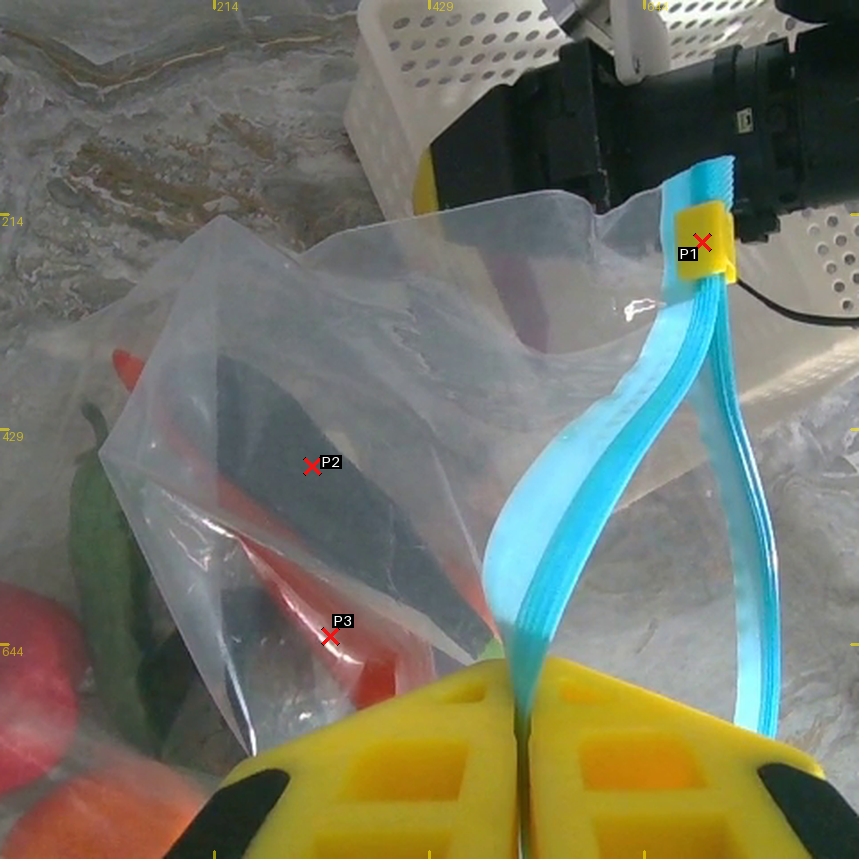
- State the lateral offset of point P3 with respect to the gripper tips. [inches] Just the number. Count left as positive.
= 3.1
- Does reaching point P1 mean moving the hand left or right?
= right
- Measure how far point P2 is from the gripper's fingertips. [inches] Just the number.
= 9.1
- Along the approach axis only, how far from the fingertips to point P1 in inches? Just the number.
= 2.1
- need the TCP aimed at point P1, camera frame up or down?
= up
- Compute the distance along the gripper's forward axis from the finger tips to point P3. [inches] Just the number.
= 6.2
